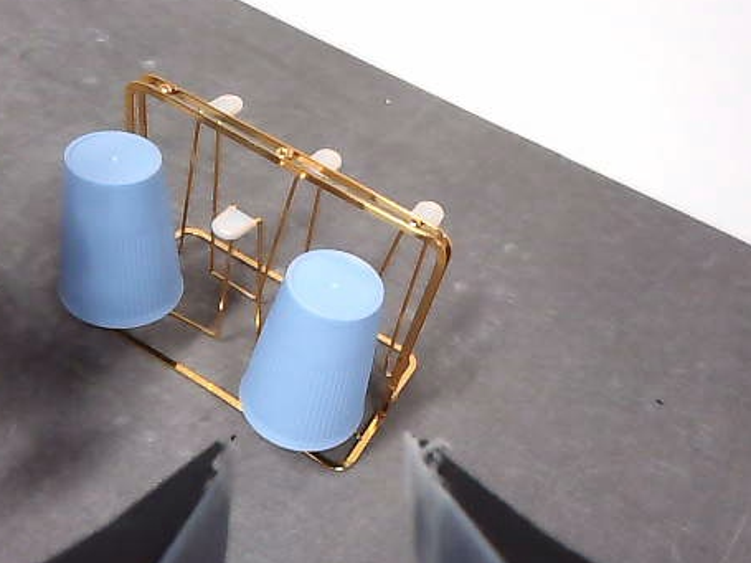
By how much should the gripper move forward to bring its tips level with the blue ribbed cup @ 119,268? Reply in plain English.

The approach-axis offset between the TCP and the blue ribbed cup @ 119,268 is 31.5 cm.

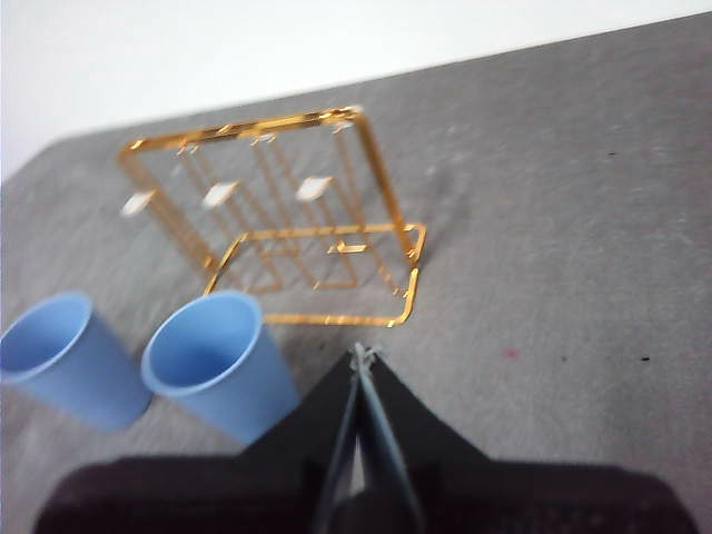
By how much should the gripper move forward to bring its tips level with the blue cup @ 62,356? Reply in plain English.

The approach-axis offset between the TCP and the blue cup @ 62,356 is 21.3 cm.

